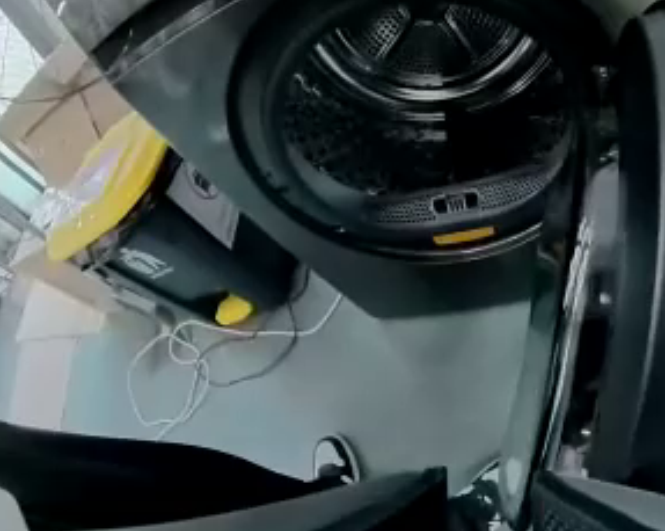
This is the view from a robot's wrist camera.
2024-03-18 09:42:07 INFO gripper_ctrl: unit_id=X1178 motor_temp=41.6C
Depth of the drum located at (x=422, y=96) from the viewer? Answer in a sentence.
That's 29.6 inches.
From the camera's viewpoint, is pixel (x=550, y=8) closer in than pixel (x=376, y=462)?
Yes
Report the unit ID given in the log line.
The unit ID is X1178.
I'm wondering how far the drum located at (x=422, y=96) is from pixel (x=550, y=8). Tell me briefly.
About 21.5 inches, straight-line.
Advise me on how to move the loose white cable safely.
Lift it gently and coil it loosely, without tugging on either end.
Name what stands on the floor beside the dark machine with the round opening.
A black bin with a yellow lid.
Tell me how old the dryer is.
Can't tell from the photo.
